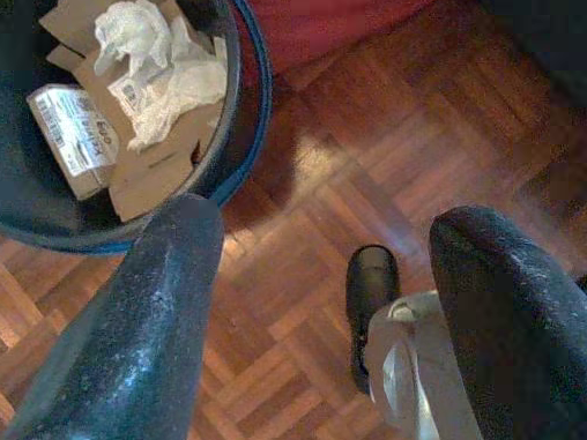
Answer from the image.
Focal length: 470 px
Operator: does the camera sit more than 200 mm from the point at column 423, row 422
Answer in JSON.
Robot: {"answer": true}
Operator: how far away is the point at column 9, row 291 from the camera in this shot
In millimeters, please. No need to be exact. Answer in JSON.
Robot: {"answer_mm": 685}
Operator: Work out how much farther the point at column 337, row 161 lies from the camera than the point at column 201, row 230 does. In millimeters, please. No need to be exact. Answer in JSON.
Robot: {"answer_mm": 557}
Operator: How far does the point at column 262, row 414 lie from the point of view of this shot in millimeters? No need to be exact. Answer in JSON.
Robot: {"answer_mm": 648}
Operator: Where along the depth axis is the point at column 389, row 110, counting from the camera in millimeters? No need to be exact. Answer in JSON.
Robot: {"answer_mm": 634}
Operator: Please report the distance between the lens and the point at column 264, row 296. In millimeters, please. No need to be exact. Answer in JSON.
Robot: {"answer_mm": 652}
Operator: Now find how far the point at column 337, row 161 is from the point at column 201, row 230. In millimeters, please. No need to be exact. Answer in JSON.
Robot: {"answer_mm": 569}
